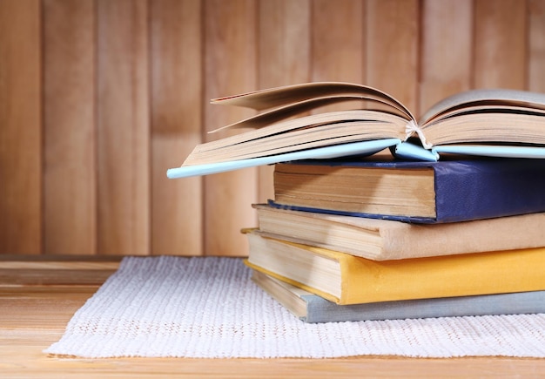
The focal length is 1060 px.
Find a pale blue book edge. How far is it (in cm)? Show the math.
Pixel: (285, 158)
Edges: (166, 173), (400, 142)
Size in the image = √((400 − 166)² + (173 − 142)²) = 236 px
Physical size ≈ 13.5 cm
Depth = focal length × physical size ÷ size in the image = 1060 × 13.5 ÷ 236 = 60.6 cm
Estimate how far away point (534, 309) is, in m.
0.650
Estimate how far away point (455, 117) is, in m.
0.613
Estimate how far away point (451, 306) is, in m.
0.638
